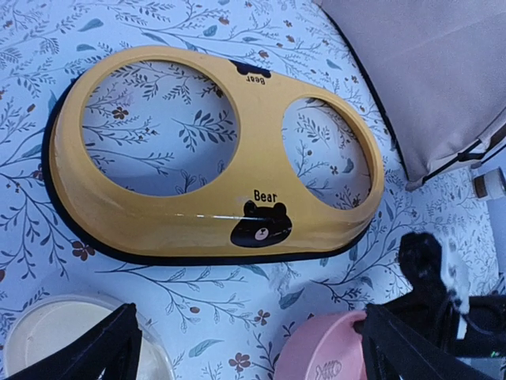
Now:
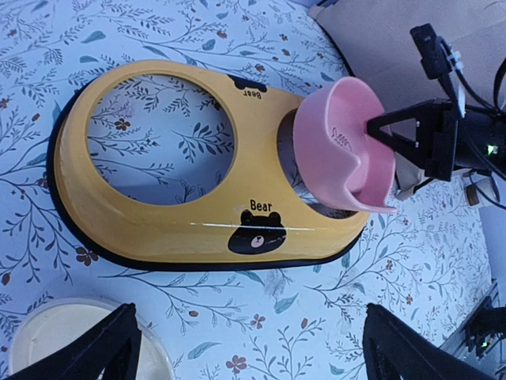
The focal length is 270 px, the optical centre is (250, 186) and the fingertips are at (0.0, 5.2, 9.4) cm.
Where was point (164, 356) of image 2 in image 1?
[163, 356]
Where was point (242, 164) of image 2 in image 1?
[245, 152]
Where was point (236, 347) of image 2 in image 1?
[240, 345]
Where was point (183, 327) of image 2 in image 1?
[183, 324]
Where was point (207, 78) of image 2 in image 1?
[208, 64]
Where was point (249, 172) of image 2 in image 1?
[253, 161]
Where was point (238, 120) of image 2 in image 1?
[241, 107]
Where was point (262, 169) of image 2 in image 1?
[267, 157]
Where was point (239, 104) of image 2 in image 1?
[241, 90]
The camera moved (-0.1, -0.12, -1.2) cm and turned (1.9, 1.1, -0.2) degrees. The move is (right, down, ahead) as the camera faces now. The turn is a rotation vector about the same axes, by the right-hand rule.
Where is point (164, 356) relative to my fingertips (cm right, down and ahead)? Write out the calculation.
Match in image 1: (163, 356)
Lens distortion: too large to triangulate
Estimated depth ≈ 18.7 cm
Right of the camera ≈ -7.2 cm
Down from the camera ≈ 14.2 cm
Offset = (right, down, depth) - fingertips = (-7.2, 14.2, 18.7) - (0.0, 5.2, 9.4) = (-7.2, 9.0, 9.3) cm
Between the fingers? no
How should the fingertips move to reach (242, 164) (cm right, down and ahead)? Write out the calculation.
Match in image 1: (245, 152)
Lens distortion: small
Without the rotation = (245, 152) rotated by (-1.9, -1.1, 0.2) degrees = (240, 161)
Shift in y = 161 - 164 = -3 px, too small to triangulate
Estimated depth ≈ 22.8 cm
Right of the camera = (x - centre x) · depth / focal length = (242 - 250) · 22.8 / 270 = -0.7 cm
Down from the camera = (y - centre y) · depth / focal length = (164 - 186) · 22.8 / 270 = -1.9 cm
Offset = (right, down, depth) - fingertips = (-0.7, -1.9, 22.8) - (0.0, 5.2, 9.4) = (-0.7, -7.1, 13.4) cm
Between the fingers? no
